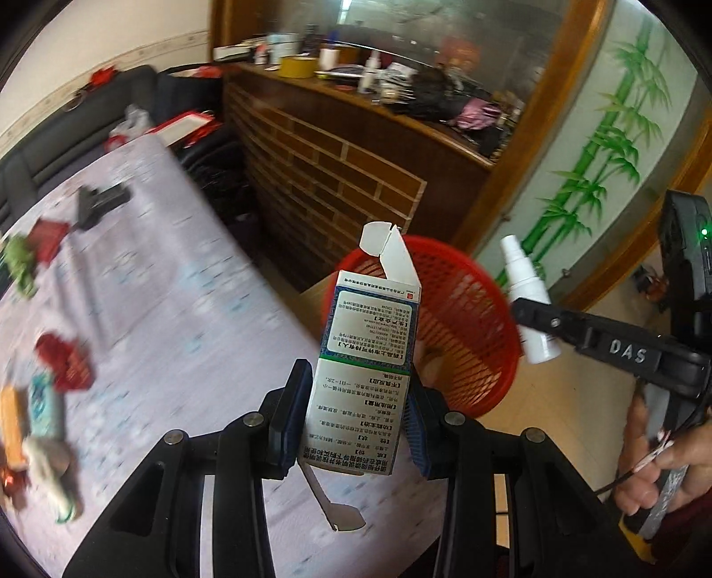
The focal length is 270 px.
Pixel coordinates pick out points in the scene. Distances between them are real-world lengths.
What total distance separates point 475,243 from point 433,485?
0.45 metres

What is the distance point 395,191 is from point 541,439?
56.5cm

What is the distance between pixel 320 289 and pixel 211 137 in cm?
82.9

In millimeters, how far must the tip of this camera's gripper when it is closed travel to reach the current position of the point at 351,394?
44

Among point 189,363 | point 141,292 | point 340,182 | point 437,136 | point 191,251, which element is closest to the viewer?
point 189,363

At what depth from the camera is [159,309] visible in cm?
23.6

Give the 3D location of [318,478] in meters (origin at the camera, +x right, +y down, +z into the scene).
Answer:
(-0.030, 0.149, 0.185)

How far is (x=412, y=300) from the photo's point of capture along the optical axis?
0.10 m

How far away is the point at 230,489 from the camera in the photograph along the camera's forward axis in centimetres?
4.6

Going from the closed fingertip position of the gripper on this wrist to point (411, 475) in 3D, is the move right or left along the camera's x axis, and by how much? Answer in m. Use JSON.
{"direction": "right", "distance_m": 0.050}

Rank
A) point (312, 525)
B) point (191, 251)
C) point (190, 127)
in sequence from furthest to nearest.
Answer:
point (190, 127) > point (191, 251) > point (312, 525)

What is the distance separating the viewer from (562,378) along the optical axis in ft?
3.75

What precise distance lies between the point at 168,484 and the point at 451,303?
343 mm

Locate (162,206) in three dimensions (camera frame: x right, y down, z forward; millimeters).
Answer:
(-278, -129, 309)

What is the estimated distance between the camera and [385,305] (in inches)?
3.88

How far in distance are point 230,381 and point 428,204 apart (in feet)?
1.59

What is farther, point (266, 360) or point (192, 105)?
point (192, 105)

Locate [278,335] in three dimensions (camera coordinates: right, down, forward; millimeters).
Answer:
(-72, 38, 249)

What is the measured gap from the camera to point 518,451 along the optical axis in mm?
60

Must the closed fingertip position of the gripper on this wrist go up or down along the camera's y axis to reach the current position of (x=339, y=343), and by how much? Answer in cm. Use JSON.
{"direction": "up", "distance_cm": 1.9}

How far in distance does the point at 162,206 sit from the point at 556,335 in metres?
0.46

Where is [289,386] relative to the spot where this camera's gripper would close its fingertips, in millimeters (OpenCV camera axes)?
(-22, -3, -40)

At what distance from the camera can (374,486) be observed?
188 millimetres

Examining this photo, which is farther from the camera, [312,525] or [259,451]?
[312,525]

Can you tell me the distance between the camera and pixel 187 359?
0.712 feet

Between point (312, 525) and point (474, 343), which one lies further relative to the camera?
point (474, 343)

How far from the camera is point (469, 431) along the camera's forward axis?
6.8 cm
